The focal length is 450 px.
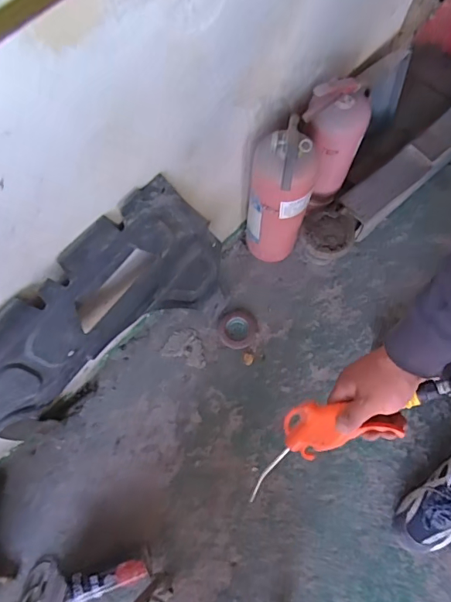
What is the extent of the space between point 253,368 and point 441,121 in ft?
2.611

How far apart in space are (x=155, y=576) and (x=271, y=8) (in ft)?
3.419

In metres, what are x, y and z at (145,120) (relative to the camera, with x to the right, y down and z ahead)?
(-0.106, -0.250, 0.595)

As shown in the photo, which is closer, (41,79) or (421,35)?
(41,79)

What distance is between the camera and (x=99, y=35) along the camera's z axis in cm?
44.2

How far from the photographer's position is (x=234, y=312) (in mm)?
1134

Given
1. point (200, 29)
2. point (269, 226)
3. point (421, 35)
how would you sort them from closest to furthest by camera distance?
point (200, 29)
point (269, 226)
point (421, 35)

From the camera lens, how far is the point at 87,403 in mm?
1082

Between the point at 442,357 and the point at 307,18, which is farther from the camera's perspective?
the point at 307,18

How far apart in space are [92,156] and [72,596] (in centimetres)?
82.4

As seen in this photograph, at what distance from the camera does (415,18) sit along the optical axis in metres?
1.137

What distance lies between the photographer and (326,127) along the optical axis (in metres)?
0.862

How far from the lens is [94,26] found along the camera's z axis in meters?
0.429

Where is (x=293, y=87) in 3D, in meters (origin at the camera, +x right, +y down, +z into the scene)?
(0.135, -0.423, 0.830)

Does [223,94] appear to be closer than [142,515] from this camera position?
Yes

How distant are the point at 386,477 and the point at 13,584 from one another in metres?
0.793

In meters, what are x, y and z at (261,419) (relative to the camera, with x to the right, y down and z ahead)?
(0.090, 0.258, 1.067)

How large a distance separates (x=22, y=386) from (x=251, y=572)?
0.610 metres

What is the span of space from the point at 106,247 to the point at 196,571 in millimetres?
700

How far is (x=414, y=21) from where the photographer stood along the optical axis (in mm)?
1146

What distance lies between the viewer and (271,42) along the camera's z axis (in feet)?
2.289

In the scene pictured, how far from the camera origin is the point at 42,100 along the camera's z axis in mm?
447

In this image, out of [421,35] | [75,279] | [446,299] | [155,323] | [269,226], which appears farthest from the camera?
[421,35]
